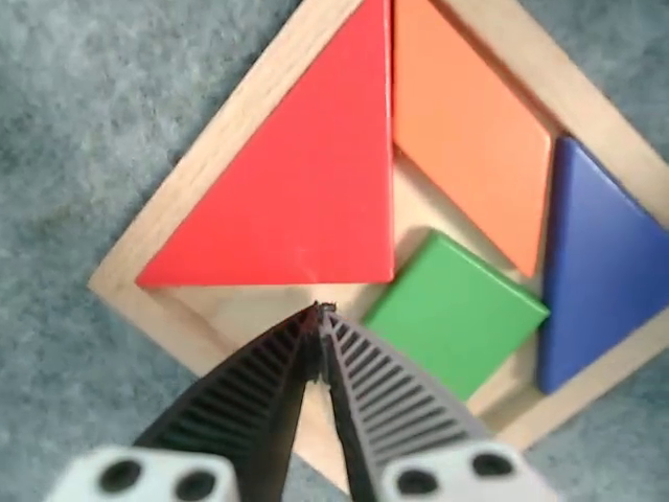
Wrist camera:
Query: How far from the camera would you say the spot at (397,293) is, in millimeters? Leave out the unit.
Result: 123
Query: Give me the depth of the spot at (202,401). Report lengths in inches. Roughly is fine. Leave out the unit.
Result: 4
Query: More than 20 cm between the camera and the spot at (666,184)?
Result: no
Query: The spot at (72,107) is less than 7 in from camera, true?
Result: yes
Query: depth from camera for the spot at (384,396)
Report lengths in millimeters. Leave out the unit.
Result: 91
